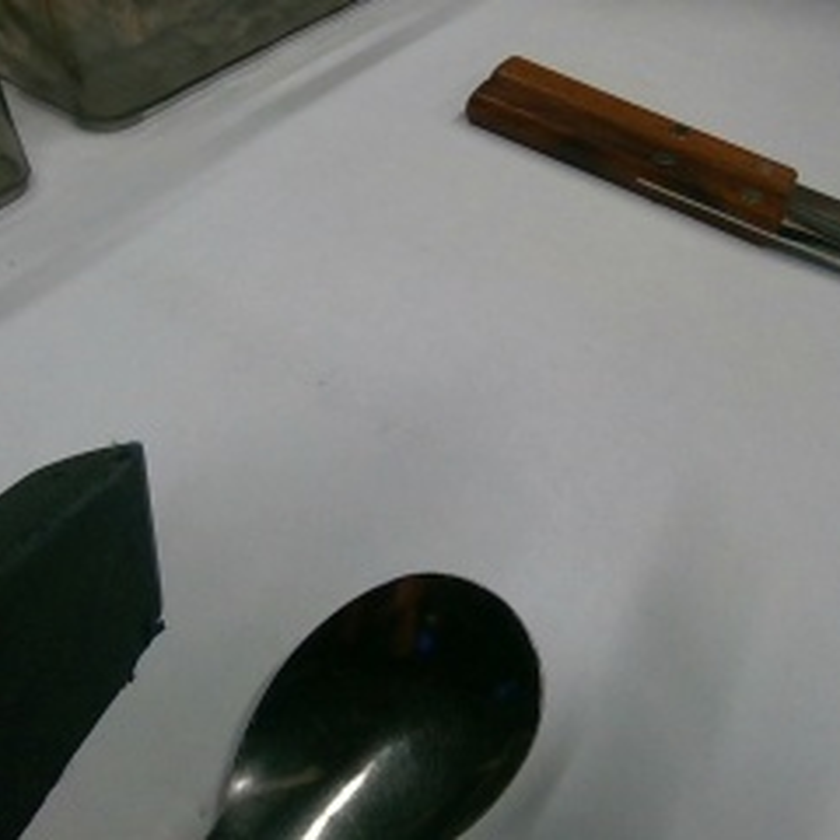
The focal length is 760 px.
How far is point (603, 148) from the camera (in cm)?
22.0
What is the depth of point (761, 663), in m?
0.137
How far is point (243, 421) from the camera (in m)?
0.156
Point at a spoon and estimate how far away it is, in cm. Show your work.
Location: (390, 736)
Edges: (257, 707), (540, 707)
Size in the image = 540 − 257 = 283 px
Physical size ≈ 4.0 cm
Distance = focal length × physical size / size in the image = 760 × 4.0 / 283 = 10.7 cm
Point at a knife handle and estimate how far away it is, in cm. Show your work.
Location: (621, 141)
Edges: (479, 85), (784, 209)
Size in the image = √((784 − 479)² + (209 − 85)²) = 329 px
Physical size ≈ 9.7 cm
Distance = focal length × physical size / size in the image = 760 × 9.7 / 329 = 22.4 cm
